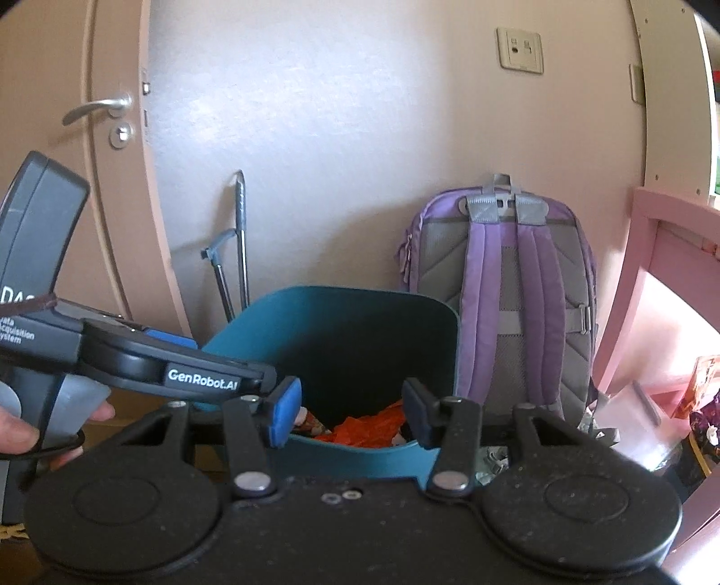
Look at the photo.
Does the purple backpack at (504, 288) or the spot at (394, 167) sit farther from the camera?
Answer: The spot at (394, 167).
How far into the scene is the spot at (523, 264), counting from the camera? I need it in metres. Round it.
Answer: 0.47 metres.
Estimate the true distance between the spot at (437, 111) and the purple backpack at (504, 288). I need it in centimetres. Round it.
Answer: 32 centimetres.
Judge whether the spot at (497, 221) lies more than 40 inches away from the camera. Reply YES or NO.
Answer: NO.
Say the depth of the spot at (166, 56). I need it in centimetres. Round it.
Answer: 48 centimetres.
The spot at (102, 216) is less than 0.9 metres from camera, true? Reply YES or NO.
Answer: YES.
